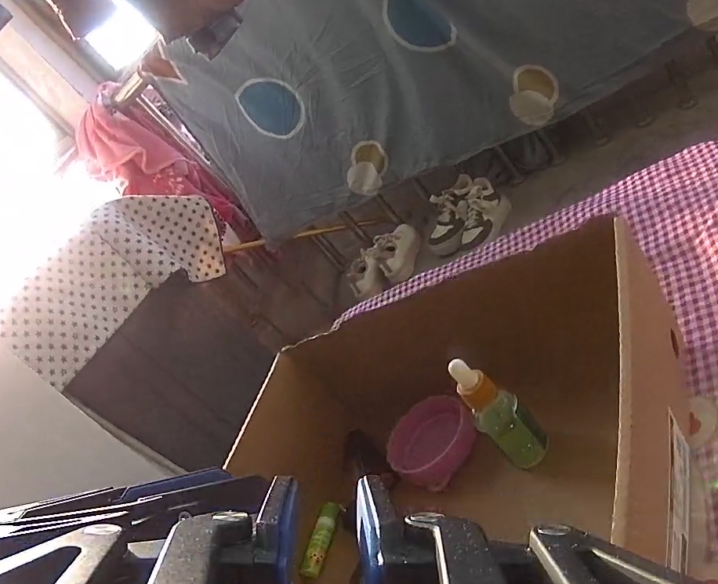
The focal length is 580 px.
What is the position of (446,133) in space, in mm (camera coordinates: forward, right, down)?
(1579, 244, -442)

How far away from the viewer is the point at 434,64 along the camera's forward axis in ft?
4.746

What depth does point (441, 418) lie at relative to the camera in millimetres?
424

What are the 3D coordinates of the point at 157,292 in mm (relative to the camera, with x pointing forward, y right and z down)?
(1325, -474, -4)

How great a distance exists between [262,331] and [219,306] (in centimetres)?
43.6

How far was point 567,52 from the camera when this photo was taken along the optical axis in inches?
52.21

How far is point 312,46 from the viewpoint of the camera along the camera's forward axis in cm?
150.9

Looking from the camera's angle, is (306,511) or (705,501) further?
(306,511)

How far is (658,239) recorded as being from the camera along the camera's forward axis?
0.412 metres

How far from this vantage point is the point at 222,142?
1.786 meters

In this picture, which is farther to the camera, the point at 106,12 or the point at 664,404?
the point at 106,12

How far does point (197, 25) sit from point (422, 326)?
3.158 ft

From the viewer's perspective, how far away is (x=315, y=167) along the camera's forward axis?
69.55 inches

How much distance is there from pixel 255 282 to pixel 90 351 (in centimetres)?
95.8

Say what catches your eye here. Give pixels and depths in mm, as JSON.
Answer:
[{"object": "dark cabinet", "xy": [177, 350], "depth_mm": 1332}, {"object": "star-dotted cloth", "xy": [106, 279], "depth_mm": 1235}]

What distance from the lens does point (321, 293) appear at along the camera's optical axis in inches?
74.73

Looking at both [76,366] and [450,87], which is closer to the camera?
[76,366]

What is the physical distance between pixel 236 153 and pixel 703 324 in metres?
1.657
